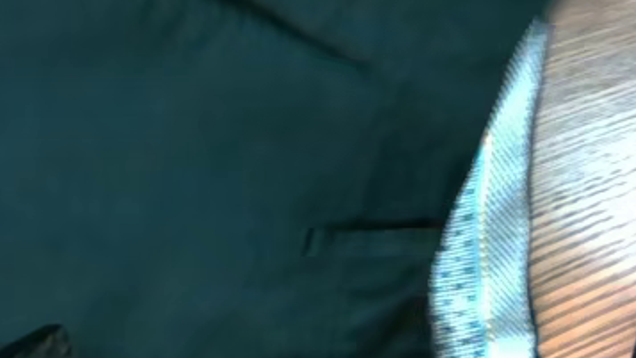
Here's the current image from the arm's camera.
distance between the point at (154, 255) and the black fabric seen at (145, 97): 2.2 inches
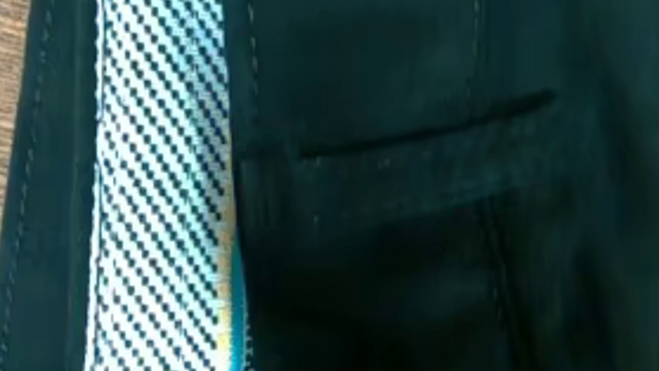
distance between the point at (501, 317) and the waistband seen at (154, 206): 3.0 inches
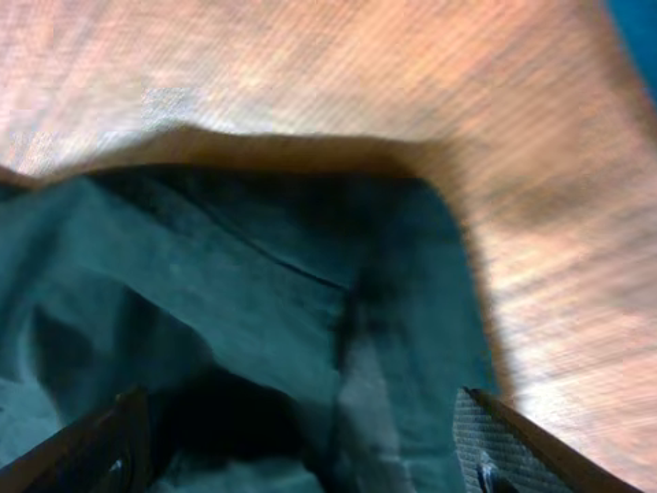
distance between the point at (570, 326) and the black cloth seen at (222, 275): 4.1 inches
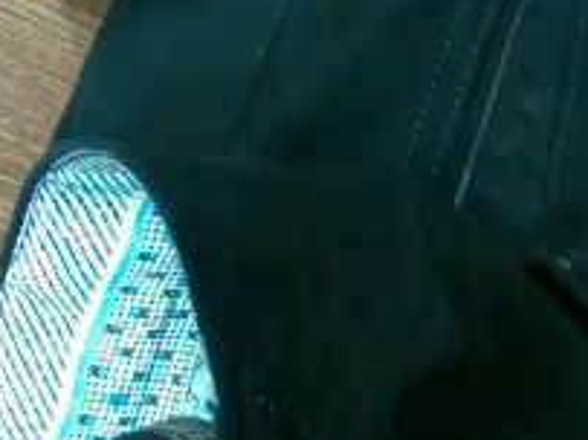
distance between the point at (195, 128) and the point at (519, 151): 3.1 inches
